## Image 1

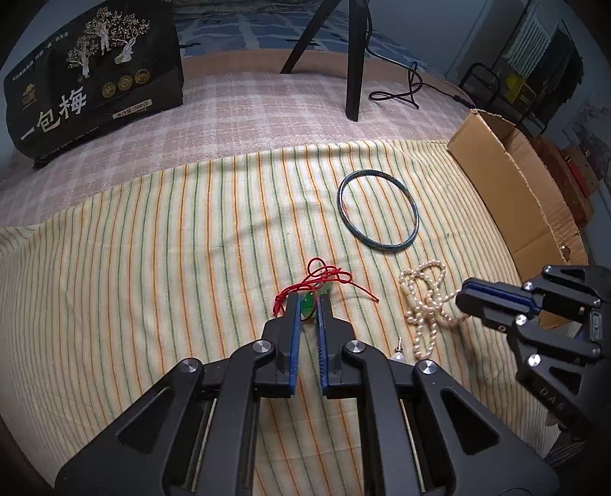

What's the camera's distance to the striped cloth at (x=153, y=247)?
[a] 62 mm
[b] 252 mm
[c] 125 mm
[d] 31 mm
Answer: c
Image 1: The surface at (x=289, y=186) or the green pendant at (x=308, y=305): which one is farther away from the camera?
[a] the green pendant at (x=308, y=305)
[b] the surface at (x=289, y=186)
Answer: b
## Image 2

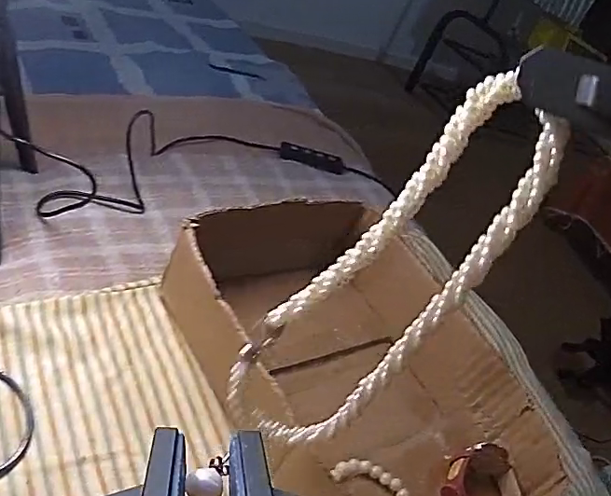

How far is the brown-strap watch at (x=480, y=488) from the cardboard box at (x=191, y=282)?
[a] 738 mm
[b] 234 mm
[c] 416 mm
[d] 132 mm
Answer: b
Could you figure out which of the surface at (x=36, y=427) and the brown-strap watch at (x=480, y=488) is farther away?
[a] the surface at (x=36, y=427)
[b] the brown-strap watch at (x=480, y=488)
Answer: b
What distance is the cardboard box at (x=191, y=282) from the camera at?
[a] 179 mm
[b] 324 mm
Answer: b
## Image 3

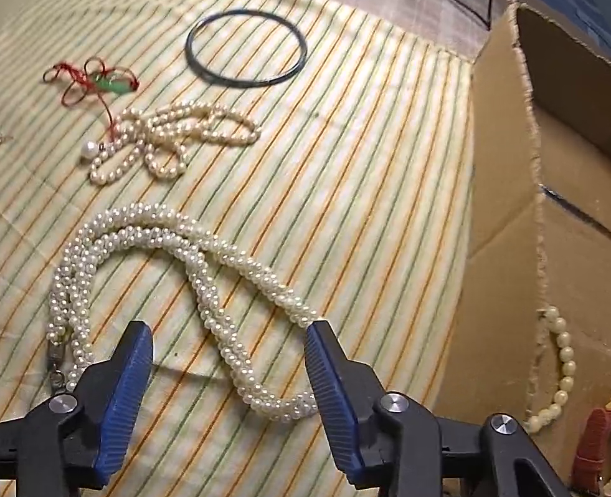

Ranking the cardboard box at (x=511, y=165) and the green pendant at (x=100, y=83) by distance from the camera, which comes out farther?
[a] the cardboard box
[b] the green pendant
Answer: b
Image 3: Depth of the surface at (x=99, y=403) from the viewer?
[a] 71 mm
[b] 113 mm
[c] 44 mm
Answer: a
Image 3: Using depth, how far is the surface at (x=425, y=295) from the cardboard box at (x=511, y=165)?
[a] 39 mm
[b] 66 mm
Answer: b
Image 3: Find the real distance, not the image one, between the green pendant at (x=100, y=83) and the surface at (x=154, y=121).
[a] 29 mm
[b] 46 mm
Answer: b
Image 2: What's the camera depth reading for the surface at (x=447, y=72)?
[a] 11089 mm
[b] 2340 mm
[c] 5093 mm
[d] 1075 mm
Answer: b
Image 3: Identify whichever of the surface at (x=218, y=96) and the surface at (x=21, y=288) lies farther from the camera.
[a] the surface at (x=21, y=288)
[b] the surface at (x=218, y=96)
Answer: b
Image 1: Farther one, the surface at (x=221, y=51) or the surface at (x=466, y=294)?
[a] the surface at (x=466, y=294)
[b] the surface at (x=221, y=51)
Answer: b
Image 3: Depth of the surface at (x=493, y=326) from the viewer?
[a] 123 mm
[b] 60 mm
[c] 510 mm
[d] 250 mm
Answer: a
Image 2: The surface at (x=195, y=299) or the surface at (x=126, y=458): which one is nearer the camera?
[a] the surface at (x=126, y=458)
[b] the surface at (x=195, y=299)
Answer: a
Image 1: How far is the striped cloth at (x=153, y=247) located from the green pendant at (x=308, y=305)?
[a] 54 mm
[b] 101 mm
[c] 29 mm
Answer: b
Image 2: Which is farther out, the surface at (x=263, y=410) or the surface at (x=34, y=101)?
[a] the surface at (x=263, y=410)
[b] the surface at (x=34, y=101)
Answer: b
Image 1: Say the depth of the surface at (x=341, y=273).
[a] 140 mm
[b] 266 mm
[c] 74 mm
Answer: a
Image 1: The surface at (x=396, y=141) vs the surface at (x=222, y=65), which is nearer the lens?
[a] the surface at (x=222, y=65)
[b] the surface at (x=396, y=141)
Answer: b
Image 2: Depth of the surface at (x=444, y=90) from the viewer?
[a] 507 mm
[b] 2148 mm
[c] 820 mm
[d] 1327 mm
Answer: b
